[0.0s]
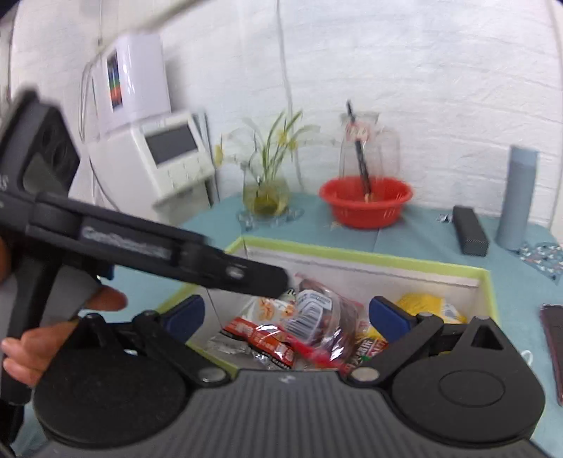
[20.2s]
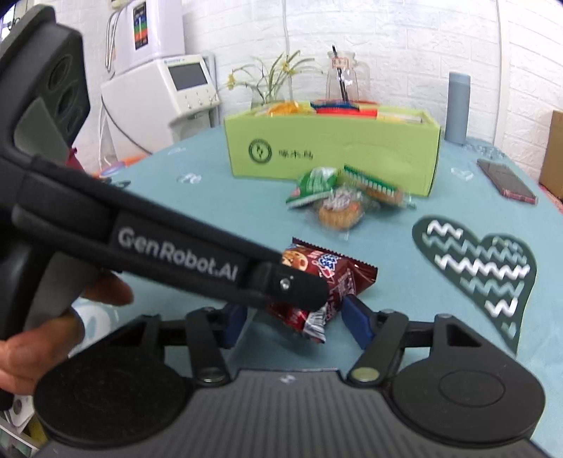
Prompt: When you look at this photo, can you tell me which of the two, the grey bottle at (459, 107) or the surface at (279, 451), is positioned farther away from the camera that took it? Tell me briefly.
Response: It's the grey bottle at (459, 107).

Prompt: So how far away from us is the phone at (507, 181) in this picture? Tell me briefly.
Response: It's roughly 31.9 centimetres from the lens.

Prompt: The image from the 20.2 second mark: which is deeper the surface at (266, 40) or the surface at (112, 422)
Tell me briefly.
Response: The surface at (266, 40) is more distant.

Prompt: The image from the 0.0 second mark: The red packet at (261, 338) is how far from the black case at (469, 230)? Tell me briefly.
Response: I get 38.2 centimetres.

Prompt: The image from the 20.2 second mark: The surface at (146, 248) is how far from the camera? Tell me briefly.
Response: Estimated at 6.0 centimetres.

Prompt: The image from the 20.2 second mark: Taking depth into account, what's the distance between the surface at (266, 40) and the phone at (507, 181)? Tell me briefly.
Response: I'd say 79.4 centimetres.

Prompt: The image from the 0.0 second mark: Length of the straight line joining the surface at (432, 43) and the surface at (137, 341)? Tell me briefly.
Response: They're about 61.3 centimetres apart.

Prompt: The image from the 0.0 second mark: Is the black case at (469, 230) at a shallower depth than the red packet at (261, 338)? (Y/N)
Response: N.

